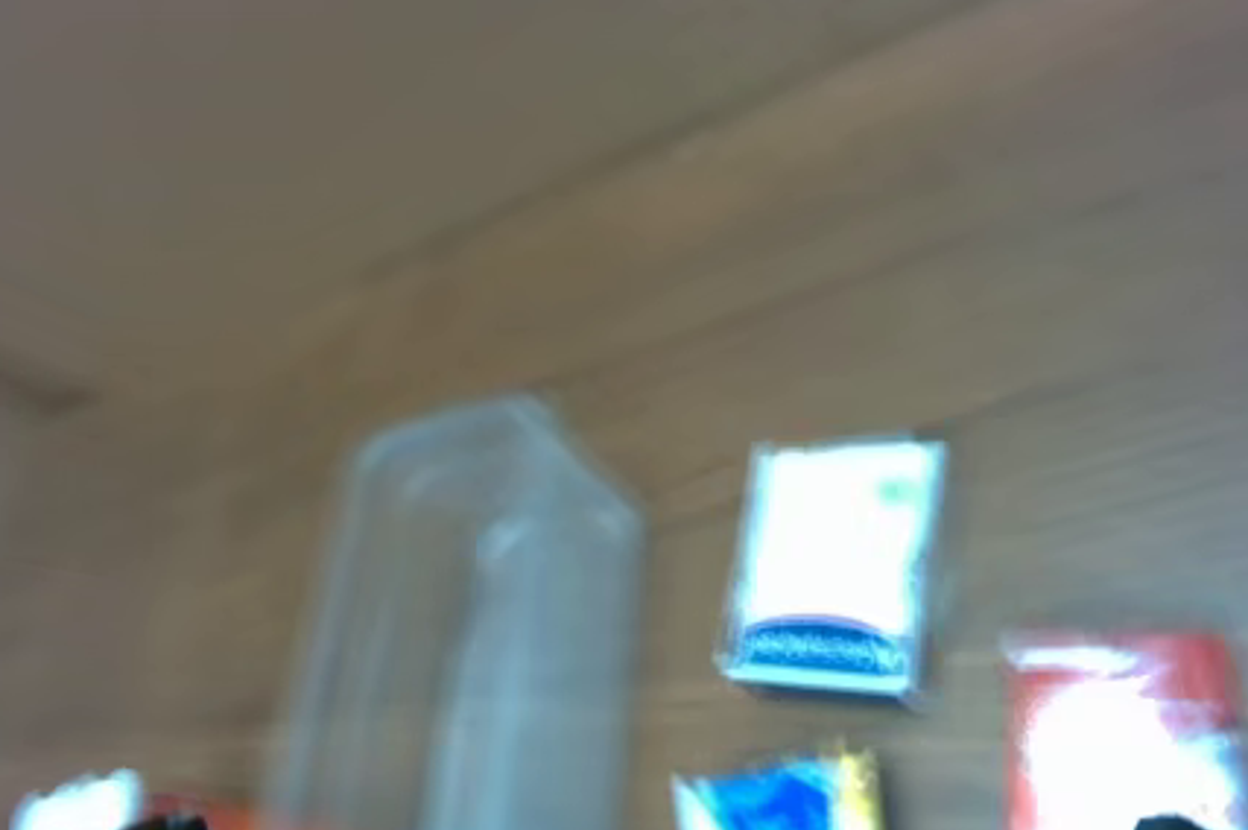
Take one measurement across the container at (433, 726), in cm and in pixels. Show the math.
Physical size ≈ 16.2 cm
Edge pixels: (290, 712), (625, 747)
Apparent size = √((625 - 290)² + (747 - 712)²) = 337 px
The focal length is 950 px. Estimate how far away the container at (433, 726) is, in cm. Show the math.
Depth = focal length × physical size / apparent size = 950 × 16.2 / 337 = 45.7 cm
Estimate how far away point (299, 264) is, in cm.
77.5
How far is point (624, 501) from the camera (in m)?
0.503
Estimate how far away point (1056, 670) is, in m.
0.349
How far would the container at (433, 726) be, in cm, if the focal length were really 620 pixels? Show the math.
Depth = focal length × physical size / apparent size = 620 × 16.2 / 337 = 29.8 cm
